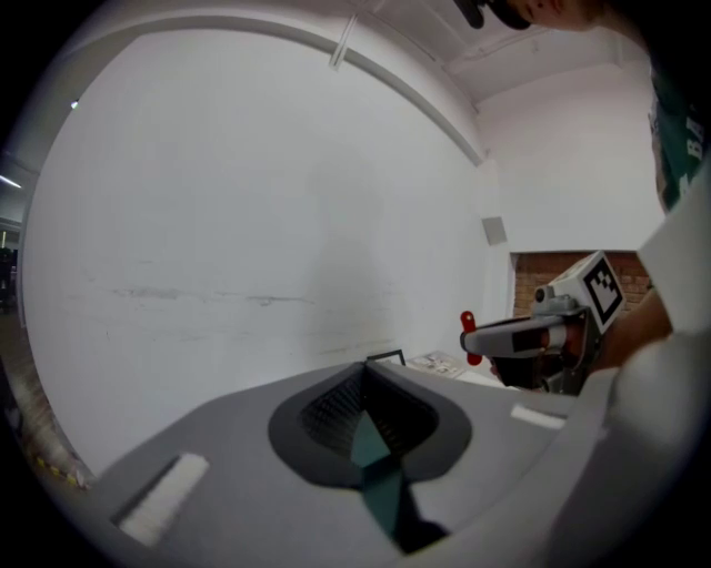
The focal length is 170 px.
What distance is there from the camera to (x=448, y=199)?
2.490 ft

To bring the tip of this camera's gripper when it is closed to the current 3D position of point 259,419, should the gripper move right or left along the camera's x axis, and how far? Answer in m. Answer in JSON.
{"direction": "left", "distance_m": 0.041}

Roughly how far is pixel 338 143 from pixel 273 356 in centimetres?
64.1

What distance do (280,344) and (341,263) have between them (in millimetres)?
267

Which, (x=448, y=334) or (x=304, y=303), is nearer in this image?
(x=304, y=303)

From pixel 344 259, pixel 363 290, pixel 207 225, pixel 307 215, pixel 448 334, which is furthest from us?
pixel 448 334

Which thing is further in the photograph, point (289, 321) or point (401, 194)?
point (401, 194)

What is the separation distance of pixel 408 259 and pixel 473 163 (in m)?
1.184

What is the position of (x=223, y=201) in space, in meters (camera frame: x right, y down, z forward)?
(-0.301, -0.184, 0.299)

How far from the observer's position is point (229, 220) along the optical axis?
0.311 m

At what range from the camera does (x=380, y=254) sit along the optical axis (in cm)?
53.4

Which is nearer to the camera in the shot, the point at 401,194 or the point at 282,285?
the point at 282,285

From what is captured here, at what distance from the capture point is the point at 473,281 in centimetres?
92.9

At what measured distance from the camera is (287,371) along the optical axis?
39.0 cm

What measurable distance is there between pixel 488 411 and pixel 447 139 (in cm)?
133.1

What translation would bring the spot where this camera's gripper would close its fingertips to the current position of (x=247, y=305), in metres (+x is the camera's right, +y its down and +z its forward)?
(-0.260, -0.001, 0.232)

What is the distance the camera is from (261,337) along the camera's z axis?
0.359 metres

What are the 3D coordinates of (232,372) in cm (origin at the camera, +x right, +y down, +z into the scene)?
(-29.8, 21.5, 31.9)

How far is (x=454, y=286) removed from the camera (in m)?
0.795

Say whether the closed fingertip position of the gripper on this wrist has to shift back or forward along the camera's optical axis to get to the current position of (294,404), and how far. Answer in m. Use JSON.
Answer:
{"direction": "back", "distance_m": 0.057}

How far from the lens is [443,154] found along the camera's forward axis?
75.6cm

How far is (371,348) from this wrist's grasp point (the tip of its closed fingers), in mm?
452

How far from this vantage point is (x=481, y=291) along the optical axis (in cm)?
101.2

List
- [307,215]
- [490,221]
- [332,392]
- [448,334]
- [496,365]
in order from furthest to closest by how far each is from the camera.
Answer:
[490,221] > [448,334] > [307,215] > [496,365] > [332,392]

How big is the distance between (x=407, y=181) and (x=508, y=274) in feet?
3.359

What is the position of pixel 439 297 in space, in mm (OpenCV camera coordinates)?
(375, 70, 722)

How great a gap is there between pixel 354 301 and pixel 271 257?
0.842 feet
